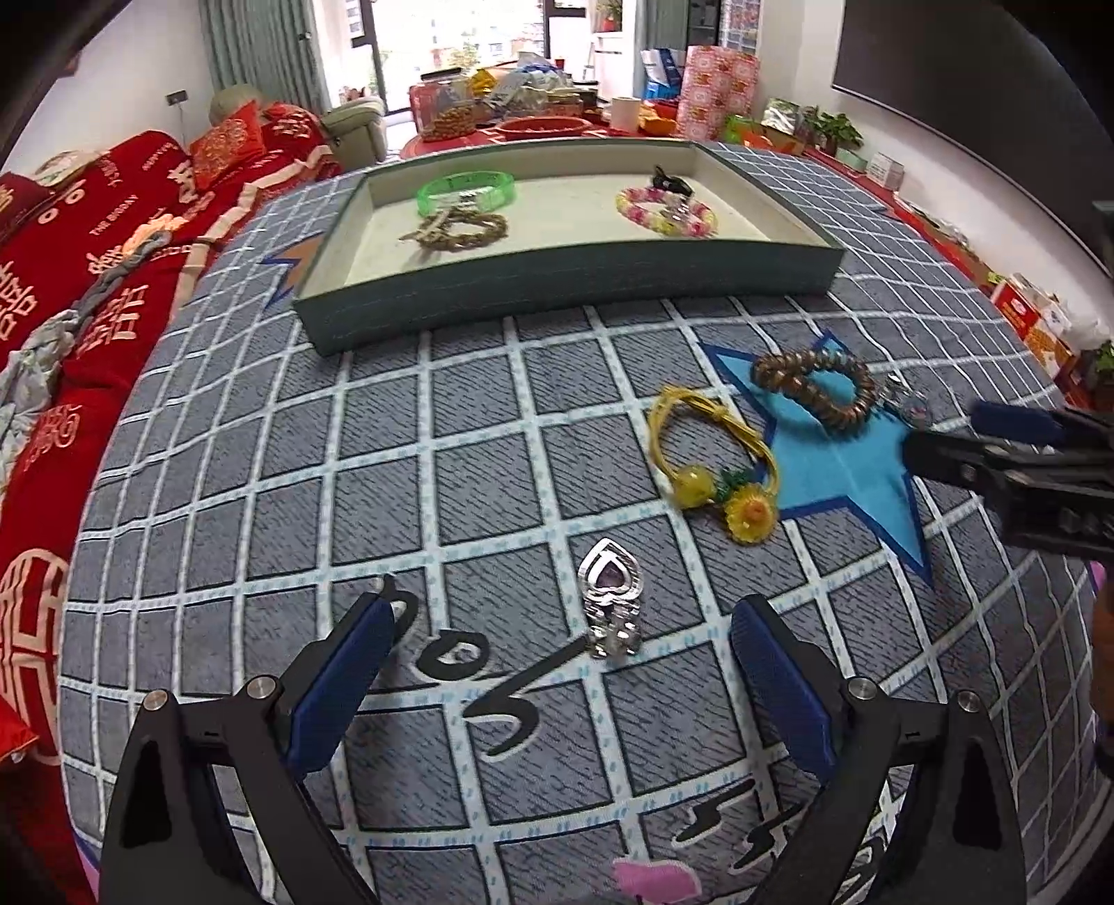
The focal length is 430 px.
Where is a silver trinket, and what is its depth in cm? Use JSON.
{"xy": [609, 576], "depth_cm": 12.4}
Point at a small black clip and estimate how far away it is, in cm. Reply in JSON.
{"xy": [670, 184], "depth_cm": 25.8}
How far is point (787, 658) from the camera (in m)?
0.08
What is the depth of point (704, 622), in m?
0.12
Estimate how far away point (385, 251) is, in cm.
23.3
